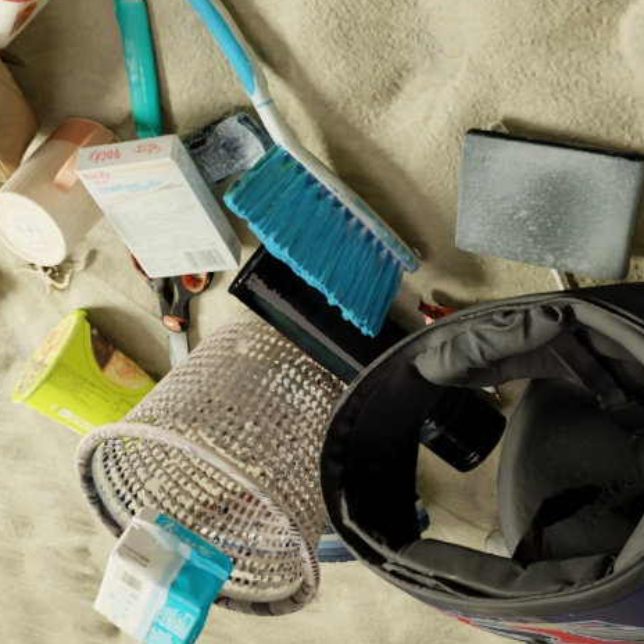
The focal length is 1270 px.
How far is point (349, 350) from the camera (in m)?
1.01
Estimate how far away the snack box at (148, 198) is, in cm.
103.2
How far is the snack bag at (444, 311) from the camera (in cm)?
100.4
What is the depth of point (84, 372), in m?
1.21
